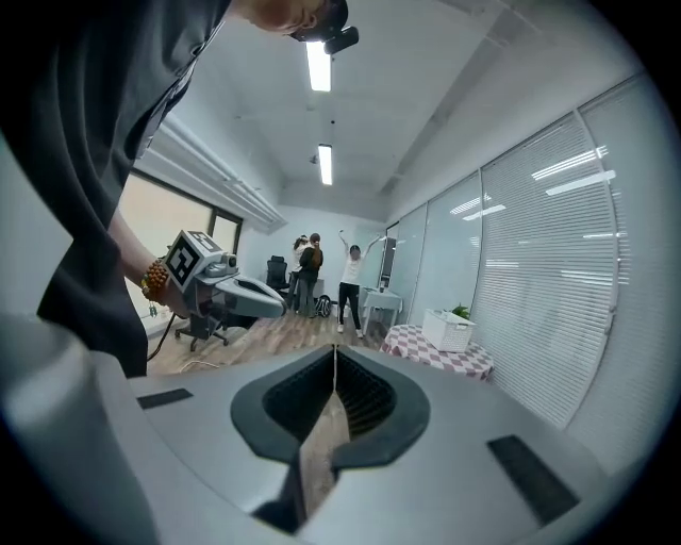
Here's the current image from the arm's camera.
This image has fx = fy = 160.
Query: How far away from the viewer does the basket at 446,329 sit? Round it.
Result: Around 89 cm.
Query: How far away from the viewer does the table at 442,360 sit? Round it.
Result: Around 78 cm.
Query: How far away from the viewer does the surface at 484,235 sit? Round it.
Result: Around 119 cm.
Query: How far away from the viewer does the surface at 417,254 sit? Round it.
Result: Around 248 cm.
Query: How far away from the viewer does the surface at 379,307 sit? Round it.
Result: Around 272 cm.
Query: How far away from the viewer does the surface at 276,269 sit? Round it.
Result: Around 393 cm.
